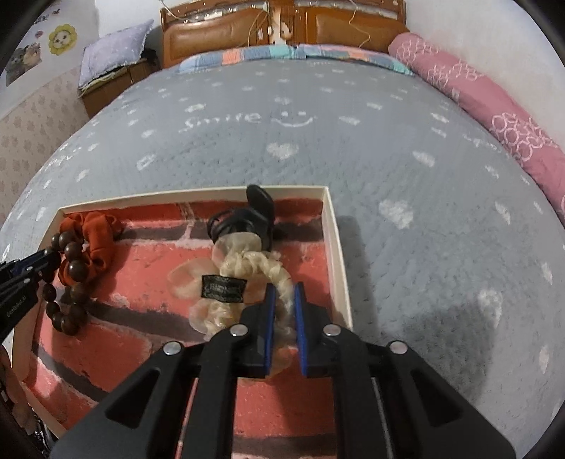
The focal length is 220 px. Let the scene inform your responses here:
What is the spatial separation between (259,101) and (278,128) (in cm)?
15.3

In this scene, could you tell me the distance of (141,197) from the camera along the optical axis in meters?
0.17

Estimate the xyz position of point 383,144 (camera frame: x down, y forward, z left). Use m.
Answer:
(-0.127, 0.274, -0.145)

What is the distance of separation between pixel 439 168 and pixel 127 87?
1.73 meters

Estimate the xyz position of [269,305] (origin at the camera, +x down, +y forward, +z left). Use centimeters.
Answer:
(3.5, 9.9, 0.6)

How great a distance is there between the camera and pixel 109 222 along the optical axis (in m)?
0.17

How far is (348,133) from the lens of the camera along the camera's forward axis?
0.959 ft

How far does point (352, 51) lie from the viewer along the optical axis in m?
0.84

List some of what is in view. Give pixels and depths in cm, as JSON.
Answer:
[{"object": "cream scrunchie", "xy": [226, 282], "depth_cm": 11.5}]

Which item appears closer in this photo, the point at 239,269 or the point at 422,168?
the point at 239,269

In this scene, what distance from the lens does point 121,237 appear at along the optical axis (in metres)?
0.17

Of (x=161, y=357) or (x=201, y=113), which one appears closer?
(x=161, y=357)

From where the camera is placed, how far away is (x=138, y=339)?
4.67 inches

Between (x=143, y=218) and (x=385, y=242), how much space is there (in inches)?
8.87

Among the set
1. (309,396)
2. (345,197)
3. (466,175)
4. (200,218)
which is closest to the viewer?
(309,396)

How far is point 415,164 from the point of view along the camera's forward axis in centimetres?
24.5

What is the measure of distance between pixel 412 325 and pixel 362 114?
36.7 cm

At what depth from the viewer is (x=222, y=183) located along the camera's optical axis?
221 mm
